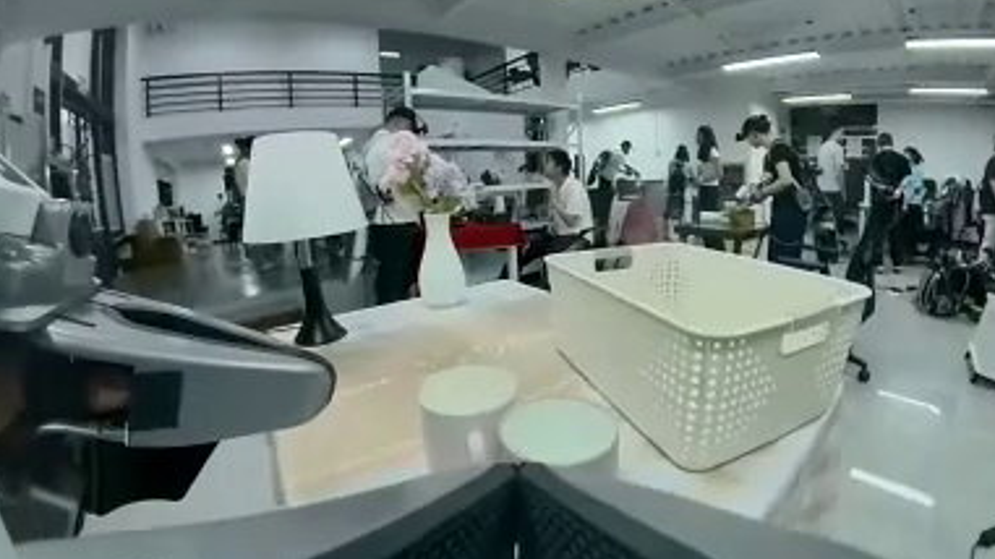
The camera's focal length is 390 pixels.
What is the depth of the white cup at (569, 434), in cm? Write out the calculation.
Actual size ≈ 7.7 cm
Endpoints: (503, 427), (617, 439)
Apparent size = √((617 − 503)² + (439 − 427)²) = 115 px
Depth = focal length × actual size ÷ apparent size = 390 × 7.7 ÷ 115 = 26.1 cm
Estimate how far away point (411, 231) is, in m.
2.80
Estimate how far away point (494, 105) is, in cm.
372.0
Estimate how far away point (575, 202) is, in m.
3.15
